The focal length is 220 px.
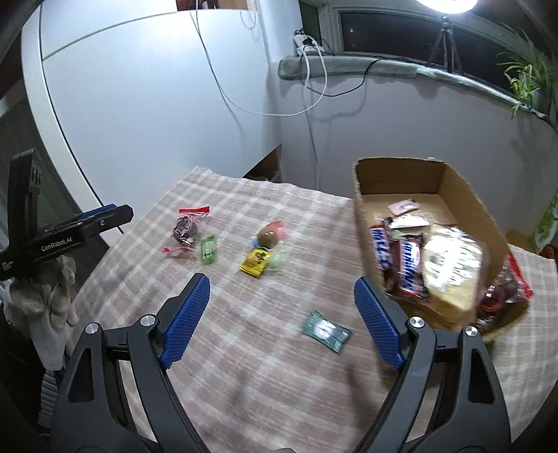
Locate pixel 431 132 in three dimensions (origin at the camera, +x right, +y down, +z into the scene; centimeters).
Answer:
(43.0, -24.9, 46.6)

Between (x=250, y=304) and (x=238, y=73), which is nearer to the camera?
(x=250, y=304)

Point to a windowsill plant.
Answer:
(527, 77)

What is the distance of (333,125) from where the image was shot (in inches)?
24.76

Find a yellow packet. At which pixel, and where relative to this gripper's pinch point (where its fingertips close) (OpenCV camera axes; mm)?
[256, 261], offset (-29, 12, 118)

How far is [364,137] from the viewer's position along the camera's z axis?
23.64 inches

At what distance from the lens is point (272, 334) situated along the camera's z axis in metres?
0.19

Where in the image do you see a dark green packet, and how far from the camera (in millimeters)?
(326,331), 181 millimeters

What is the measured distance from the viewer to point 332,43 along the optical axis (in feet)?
3.03

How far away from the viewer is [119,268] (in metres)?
0.27

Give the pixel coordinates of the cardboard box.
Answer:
(363, 223)

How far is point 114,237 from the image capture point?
1.067 ft

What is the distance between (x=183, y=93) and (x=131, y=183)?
0.725 feet

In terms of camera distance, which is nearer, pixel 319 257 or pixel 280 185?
pixel 319 257

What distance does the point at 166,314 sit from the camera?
0.238ft

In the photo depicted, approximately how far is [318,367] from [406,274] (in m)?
0.11

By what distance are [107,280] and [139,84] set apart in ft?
1.17

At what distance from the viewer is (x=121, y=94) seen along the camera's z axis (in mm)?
258

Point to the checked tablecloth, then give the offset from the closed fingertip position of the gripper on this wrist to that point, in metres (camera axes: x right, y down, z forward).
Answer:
(244, 366), offset (-0.035, 0.102, 0.038)

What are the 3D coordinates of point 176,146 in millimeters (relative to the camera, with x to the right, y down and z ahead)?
(-227, -160, 412)

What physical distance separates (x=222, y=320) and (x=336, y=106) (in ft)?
2.08

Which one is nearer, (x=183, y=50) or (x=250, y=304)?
(x=250, y=304)

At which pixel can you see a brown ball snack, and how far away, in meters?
(268, 237), 0.264 meters
